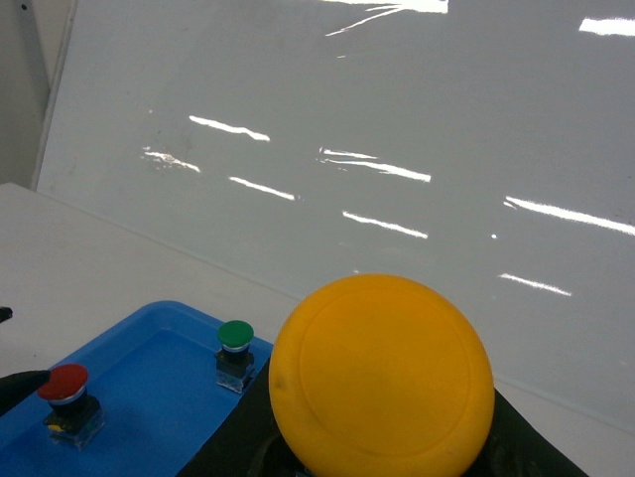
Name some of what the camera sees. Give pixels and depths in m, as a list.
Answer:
- yellow button [382, 376]: 0.063 m
- box [150, 363]: 0.463 m
- red button [63, 384]: 0.338 m

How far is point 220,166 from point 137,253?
20.6 cm

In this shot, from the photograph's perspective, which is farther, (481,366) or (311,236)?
(311,236)

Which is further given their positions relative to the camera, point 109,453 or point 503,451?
point 109,453

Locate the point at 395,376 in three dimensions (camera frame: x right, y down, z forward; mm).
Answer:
(11, 21, 63)

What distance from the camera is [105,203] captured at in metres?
0.777

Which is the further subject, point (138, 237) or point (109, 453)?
point (138, 237)

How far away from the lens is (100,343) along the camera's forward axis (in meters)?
0.443

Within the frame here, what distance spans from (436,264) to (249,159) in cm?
34.6

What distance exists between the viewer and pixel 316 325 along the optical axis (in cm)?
6.7

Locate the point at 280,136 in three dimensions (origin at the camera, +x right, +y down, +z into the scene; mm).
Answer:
(-72, -174, 643)

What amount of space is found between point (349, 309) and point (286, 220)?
57.4 cm

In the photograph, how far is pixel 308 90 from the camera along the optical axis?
2.060 ft

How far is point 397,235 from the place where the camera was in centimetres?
57.5

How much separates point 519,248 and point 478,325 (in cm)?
11.5

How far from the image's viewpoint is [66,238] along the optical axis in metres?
0.689

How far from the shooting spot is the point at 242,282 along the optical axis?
635 mm

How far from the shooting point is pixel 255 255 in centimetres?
65.5
